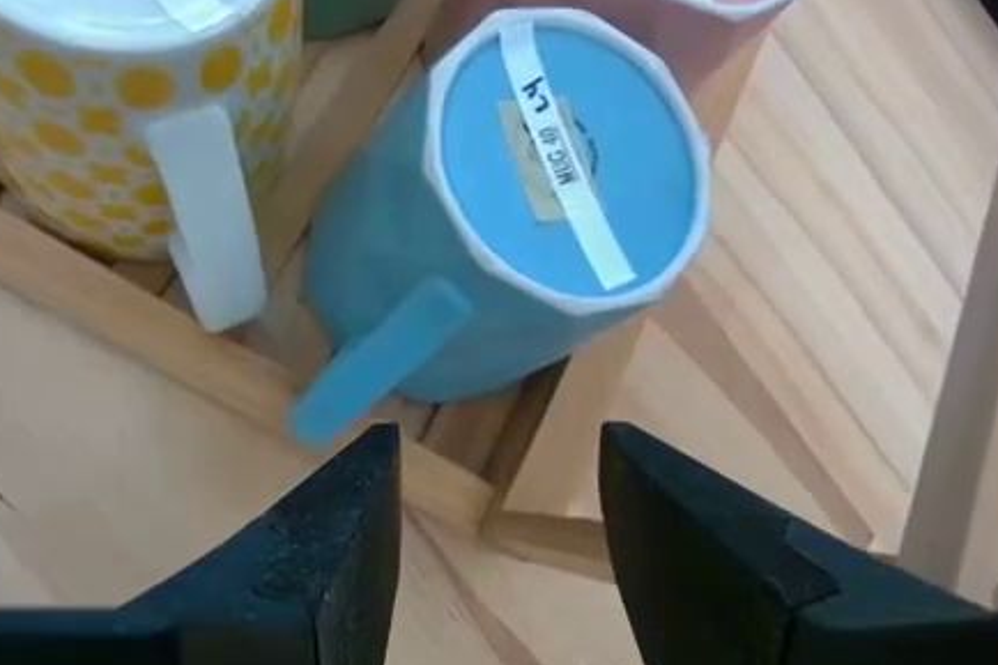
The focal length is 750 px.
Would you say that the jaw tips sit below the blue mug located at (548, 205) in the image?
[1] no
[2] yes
[2] yes
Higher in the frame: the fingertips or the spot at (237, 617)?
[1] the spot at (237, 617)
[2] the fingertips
[2] the fingertips
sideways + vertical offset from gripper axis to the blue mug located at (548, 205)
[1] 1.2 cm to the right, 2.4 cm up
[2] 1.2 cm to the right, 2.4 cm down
[1] 1.2 cm to the right, 2.4 cm up
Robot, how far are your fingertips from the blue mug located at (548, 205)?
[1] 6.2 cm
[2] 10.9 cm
[1] 6.2 cm
